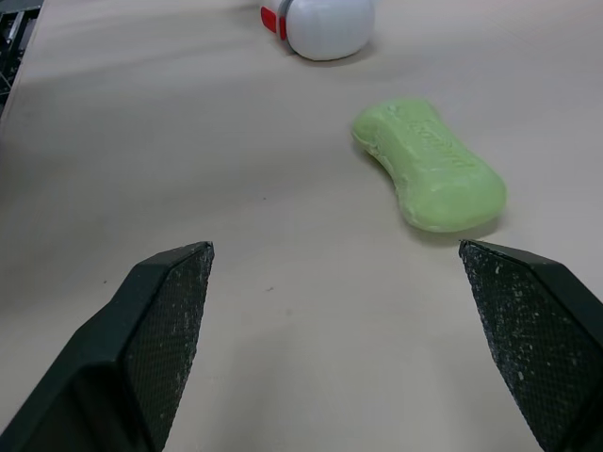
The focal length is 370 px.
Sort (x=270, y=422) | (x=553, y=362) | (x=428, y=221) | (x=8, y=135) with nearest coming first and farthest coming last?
(x=553, y=362), (x=270, y=422), (x=428, y=221), (x=8, y=135)

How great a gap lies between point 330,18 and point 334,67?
0.034 meters

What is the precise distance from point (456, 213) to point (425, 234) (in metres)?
0.018

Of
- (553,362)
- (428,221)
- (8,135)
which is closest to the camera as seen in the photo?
(553,362)

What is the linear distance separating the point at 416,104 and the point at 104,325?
0.195 metres

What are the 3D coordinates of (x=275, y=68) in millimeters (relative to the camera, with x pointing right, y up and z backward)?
(-22, 125, -287)

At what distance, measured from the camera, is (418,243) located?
0.168 meters

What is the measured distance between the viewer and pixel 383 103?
20.8 centimetres

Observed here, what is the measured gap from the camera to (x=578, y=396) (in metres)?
0.061

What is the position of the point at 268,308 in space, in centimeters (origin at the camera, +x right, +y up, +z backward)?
(-1.4, -3.2, -14.5)

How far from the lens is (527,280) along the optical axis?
0.074 metres

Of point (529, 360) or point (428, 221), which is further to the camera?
point (428, 221)

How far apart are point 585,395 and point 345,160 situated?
16.9cm

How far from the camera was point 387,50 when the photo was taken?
0.289 metres

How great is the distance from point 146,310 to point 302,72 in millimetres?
256

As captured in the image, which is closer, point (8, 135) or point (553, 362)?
point (553, 362)

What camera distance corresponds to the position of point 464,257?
0.104m

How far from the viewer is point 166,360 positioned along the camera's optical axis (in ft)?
0.230

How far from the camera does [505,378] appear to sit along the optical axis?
0.082m

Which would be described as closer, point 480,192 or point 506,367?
point 506,367

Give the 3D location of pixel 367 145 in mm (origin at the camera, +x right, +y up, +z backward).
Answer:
(36, 46, -207)

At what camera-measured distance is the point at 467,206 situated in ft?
0.529

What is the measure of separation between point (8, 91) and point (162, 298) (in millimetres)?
330
